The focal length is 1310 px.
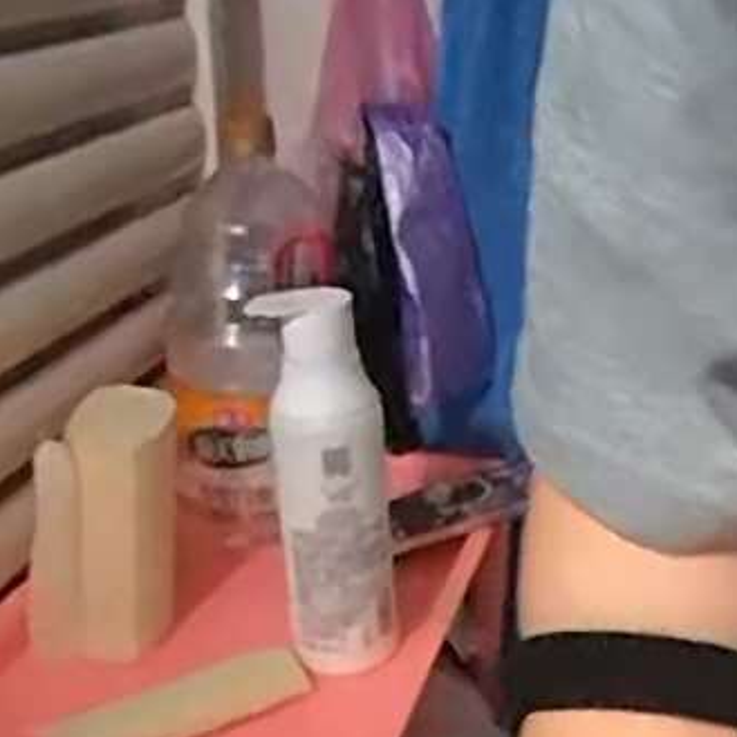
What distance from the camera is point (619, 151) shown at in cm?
29.2

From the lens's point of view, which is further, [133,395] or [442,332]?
[442,332]

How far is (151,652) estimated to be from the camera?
2.744 ft

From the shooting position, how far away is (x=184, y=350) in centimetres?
97.0

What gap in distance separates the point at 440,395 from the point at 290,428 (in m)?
0.293

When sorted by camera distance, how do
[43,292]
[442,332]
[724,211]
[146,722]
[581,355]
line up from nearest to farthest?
1. [724,211]
2. [581,355]
3. [146,722]
4. [43,292]
5. [442,332]

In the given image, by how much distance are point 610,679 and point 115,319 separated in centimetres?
65.4

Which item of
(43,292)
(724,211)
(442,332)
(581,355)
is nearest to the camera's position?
(724,211)

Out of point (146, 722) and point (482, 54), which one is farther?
point (482, 54)

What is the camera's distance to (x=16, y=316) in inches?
32.90

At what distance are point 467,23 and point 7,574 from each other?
53.6 cm

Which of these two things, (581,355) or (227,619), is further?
(227,619)

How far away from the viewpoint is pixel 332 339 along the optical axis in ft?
2.361

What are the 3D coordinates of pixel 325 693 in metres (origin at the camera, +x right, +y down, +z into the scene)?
(-0.025, 0.190, 0.764)

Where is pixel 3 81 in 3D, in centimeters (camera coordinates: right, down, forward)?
(-22.1, -17.4, 82.6)

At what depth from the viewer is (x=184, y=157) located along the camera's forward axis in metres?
1.026

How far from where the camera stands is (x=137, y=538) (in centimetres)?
78.3

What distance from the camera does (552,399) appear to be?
34.3cm

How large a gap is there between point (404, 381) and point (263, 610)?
0.214 m

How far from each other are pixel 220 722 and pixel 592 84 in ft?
1.770

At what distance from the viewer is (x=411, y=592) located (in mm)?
880

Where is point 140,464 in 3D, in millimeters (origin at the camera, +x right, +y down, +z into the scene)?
(-130, 55, 762)

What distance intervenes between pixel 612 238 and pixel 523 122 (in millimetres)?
765
